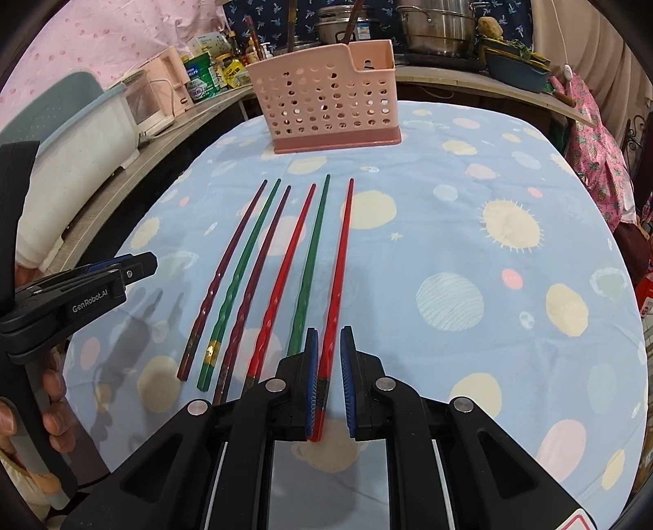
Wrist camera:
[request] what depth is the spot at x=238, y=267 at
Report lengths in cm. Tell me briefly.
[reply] Roughly 21.6 cm from the viewpoint.
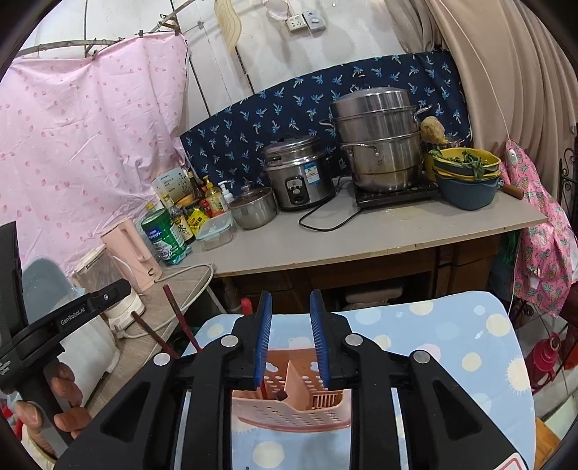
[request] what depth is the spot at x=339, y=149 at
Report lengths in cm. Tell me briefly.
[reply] Roughly 96.4 cm from the viewpoint.
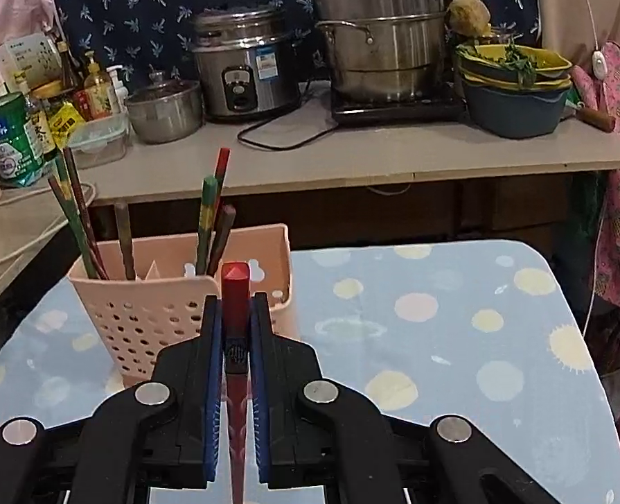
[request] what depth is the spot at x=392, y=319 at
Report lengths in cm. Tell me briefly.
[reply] Roughly 45.3 cm from the viewpoint.
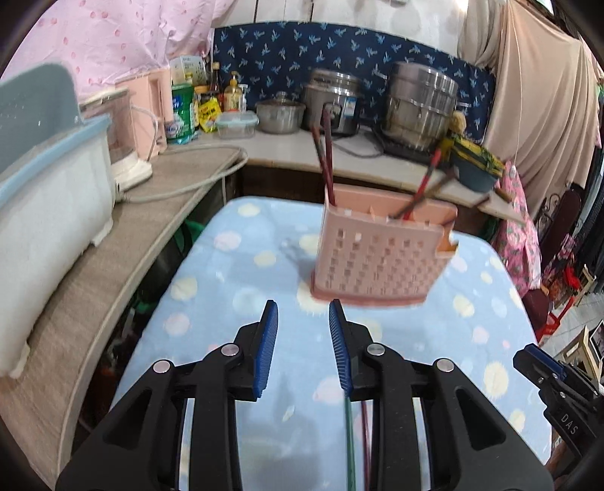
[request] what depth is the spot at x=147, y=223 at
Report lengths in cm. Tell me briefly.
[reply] Roughly 31.1 cm from the viewpoint.
